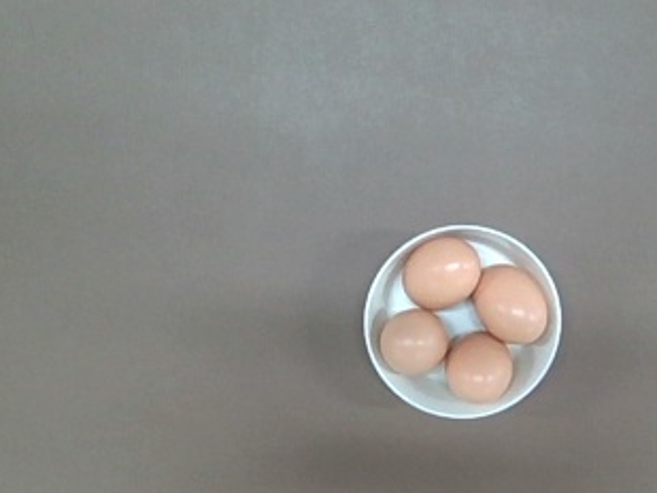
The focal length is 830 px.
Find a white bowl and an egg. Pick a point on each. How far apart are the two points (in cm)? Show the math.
White bowl: pixel (426, 392), depth ≈ 51.4 cm
Egg: pixel (441, 275), depth ≈ 49.2 cm
Offset in the image plane ≈ 7.1 cm
Depth offset = 51.4 − 49.2 = 2.2 cm
Total distance = √(offset in the image plane² + depth offset²) = √(7.1² + 2.2²) = 7.4 cm
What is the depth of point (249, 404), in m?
0.562
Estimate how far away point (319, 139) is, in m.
0.518
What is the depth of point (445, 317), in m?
0.528
